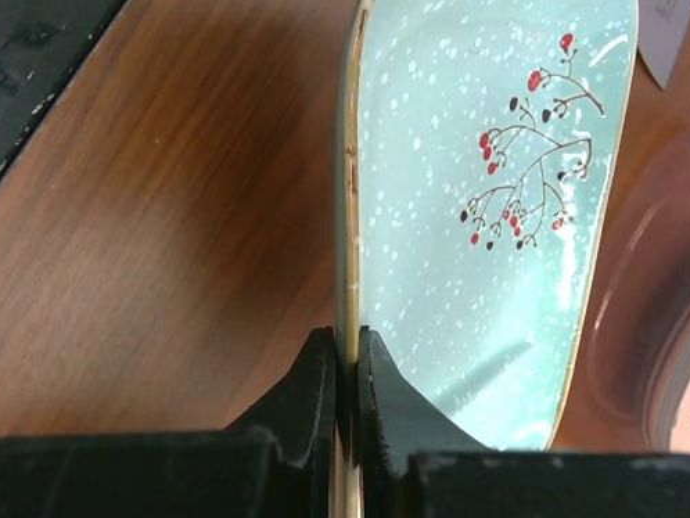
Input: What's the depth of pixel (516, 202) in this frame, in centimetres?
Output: 18.5 centimetres
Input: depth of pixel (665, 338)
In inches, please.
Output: 16.1 inches
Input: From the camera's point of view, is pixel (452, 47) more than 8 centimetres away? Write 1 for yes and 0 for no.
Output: 1
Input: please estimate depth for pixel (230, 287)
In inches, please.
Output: 10.0 inches
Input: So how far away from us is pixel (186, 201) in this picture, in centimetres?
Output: 23.3 centimetres
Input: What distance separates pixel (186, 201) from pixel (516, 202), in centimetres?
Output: 13.4 centimetres
